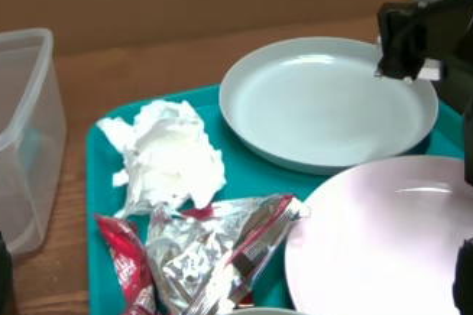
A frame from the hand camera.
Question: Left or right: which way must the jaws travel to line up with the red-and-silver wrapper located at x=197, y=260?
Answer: left

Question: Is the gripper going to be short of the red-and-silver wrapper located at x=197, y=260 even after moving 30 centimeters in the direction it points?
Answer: no

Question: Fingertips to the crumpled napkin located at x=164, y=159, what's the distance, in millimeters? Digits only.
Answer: 241

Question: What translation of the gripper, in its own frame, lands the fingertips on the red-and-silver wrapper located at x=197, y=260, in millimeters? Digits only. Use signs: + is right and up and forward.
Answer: [-21, -132, 126]

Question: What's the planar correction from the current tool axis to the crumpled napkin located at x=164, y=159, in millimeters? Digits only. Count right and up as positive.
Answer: [-50, -117]

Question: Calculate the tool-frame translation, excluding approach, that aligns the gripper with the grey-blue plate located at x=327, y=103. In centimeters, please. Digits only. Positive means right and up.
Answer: [8.7, -13.5]

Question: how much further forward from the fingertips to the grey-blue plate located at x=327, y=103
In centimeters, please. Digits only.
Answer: 32.4

